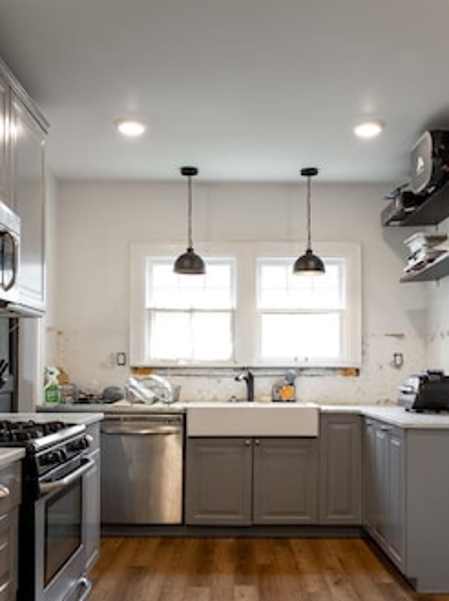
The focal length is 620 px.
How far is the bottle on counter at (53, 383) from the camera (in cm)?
434.4
